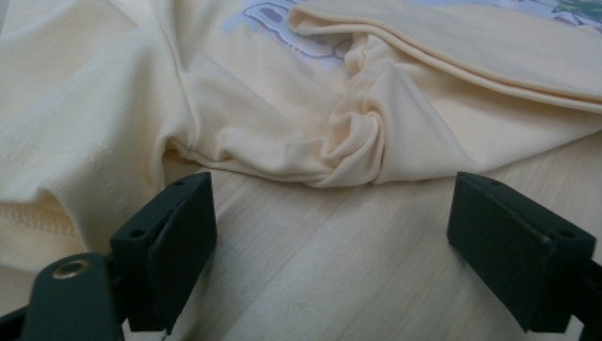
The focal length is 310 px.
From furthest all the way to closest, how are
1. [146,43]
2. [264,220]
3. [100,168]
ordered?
1. [146,43]
2. [264,220]
3. [100,168]

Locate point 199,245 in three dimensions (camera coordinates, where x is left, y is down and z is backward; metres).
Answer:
(0.026, 0.020, -0.080)

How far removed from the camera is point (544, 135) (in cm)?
11.6

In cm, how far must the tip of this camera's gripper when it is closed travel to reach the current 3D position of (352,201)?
1.0

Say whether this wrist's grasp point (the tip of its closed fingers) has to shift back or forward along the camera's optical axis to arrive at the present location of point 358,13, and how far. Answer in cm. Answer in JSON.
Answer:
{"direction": "forward", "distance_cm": 3.7}

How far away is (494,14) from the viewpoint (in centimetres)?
15.2

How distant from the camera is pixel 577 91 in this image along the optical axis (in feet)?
0.374

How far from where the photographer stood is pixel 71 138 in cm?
9.1

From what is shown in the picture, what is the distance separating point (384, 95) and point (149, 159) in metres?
0.083

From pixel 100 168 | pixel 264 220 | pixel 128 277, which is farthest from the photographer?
pixel 264 220

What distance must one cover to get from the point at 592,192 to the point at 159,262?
0.145 metres

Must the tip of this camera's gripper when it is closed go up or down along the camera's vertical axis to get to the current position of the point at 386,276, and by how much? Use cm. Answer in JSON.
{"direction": "down", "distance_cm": 2.6}

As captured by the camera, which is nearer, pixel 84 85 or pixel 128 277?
pixel 128 277

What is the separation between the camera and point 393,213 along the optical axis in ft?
0.352

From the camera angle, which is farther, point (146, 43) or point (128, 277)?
point (146, 43)

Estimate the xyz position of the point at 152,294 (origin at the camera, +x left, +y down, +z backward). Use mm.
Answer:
(30, 25, -62)

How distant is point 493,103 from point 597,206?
0.166ft

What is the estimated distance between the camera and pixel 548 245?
56 millimetres

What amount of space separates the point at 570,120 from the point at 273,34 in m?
0.136

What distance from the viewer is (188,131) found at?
109 millimetres

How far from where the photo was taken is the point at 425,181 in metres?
0.115

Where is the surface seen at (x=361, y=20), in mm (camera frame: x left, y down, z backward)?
(-29, -69, -142)

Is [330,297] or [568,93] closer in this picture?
[330,297]

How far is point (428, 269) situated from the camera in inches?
3.77

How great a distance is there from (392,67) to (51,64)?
0.149 metres

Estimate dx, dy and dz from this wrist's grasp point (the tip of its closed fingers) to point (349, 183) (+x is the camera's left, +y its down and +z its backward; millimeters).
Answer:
(-6, -2, 9)

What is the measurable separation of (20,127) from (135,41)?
54 millimetres
